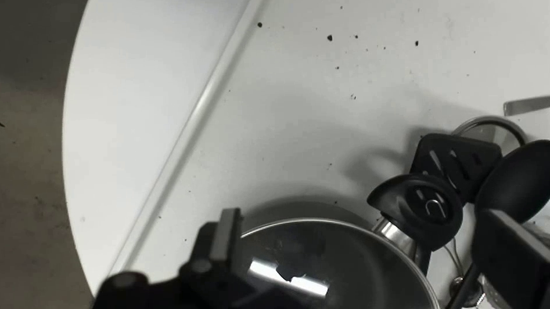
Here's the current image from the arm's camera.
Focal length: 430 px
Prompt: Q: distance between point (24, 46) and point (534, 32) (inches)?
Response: 48.5in or so.

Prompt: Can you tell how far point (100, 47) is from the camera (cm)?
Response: I'd estimate 46.3cm.

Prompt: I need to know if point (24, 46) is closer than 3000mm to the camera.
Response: yes

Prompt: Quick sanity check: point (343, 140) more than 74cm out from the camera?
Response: no

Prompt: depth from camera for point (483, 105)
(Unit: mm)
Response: Approximately 466mm.

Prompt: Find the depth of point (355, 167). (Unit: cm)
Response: It's about 47.6cm away.

